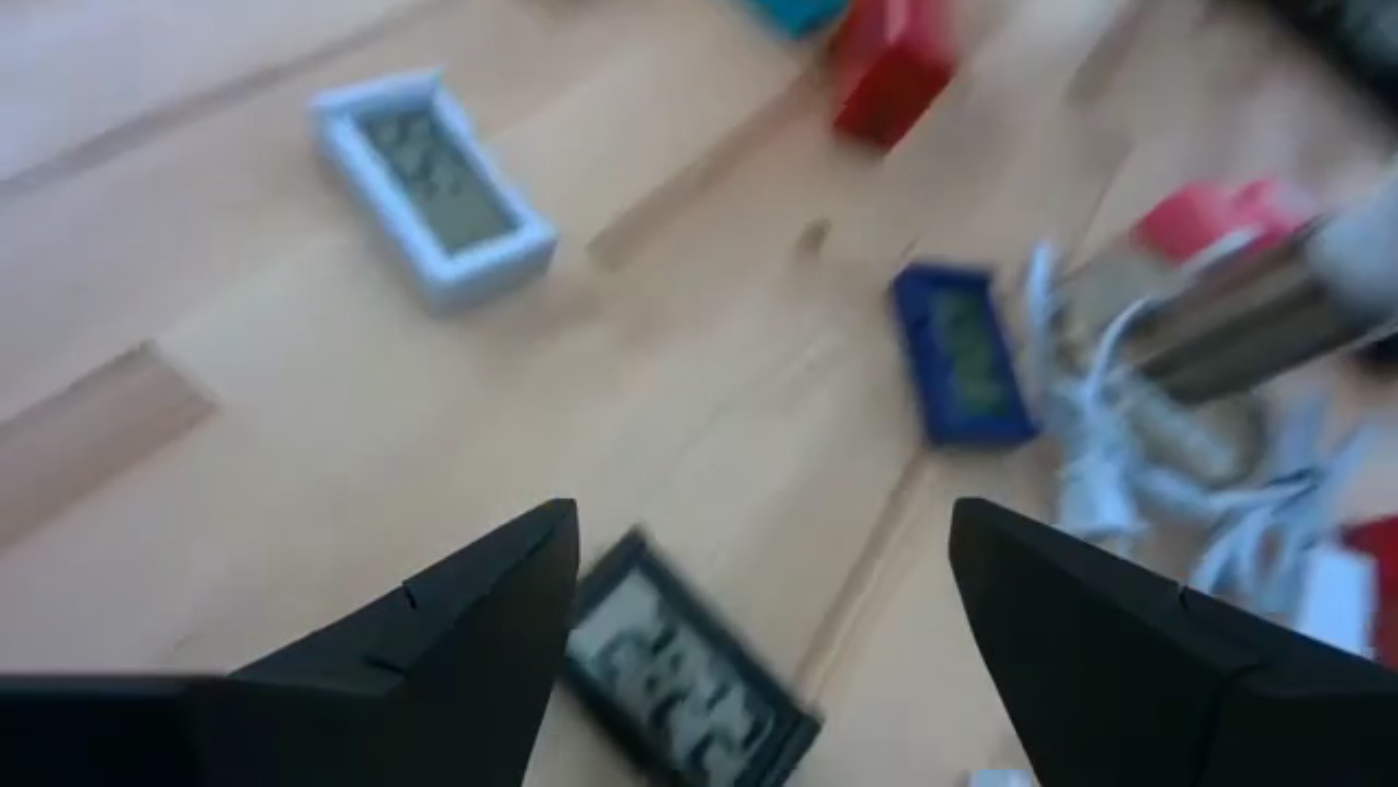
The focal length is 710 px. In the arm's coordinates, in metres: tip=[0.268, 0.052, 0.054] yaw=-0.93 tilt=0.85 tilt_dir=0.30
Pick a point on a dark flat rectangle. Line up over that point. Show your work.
Dark flat rectangle: pixel (682, 678)
Going straight down, the gripper lands at: (656, 592)
Error right in the image: about 0.006 m
Error up in the image: about -0.018 m
Image right, in the arm's axes = (cos(yaw), sin(yaw)) = (cos(-0.93), sin(-0.93)) = (0.598, -0.802)
Image up, in the arm's axes = (-sin(yaw), cos(yaw)) = (0.802, 0.598)
Move = error right * image right + error up * image up = 0.006 * (0.598, -0.802) + (-0.018) * (0.802, 0.598) = (-0.011, -0.016) m
New position = tip + move = (0.268, 0.052) + (-0.011, -0.016) = (0.257, 0.036) m
Distance to move = sqrt((-0.011)^2 + (-0.016)^2) = 0.019 m
Lined up before the move (within 0.02 m)? 0.019 < 0.02, so yes
